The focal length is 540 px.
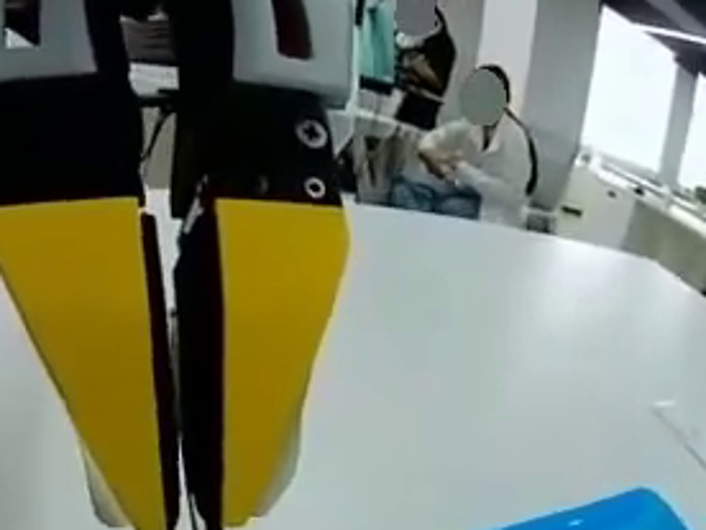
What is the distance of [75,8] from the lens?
0.250 ft

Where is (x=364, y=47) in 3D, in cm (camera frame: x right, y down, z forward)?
(8.0, -74.9, 177.7)

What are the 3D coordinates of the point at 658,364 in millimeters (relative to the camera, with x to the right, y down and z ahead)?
(334, 83, 507)

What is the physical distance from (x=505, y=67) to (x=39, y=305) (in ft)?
14.873

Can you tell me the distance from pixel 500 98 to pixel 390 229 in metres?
1.624

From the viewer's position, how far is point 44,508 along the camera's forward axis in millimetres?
178

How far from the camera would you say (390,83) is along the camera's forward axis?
1.800 m

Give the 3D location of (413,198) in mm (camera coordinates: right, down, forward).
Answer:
(253, -274, 2212)

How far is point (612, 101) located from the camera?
15.034 feet

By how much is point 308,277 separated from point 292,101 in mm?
31

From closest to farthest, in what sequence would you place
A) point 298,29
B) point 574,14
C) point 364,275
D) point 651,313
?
point 298,29 → point 364,275 → point 651,313 → point 574,14

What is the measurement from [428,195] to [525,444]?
194.4 cm

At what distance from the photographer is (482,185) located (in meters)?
2.145

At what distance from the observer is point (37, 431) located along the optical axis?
8.52 inches

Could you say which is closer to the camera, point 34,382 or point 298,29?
point 298,29

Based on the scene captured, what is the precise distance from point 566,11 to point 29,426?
462.5 cm

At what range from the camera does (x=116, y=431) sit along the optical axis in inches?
2.43

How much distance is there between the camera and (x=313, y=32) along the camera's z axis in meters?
0.096

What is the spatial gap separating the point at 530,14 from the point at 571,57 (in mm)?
500

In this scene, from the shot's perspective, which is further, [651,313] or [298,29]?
[651,313]

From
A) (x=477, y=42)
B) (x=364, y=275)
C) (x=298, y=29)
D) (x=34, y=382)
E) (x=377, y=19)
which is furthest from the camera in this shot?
(x=477, y=42)

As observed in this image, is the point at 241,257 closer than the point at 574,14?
Yes

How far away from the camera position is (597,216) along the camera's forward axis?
311.3 cm
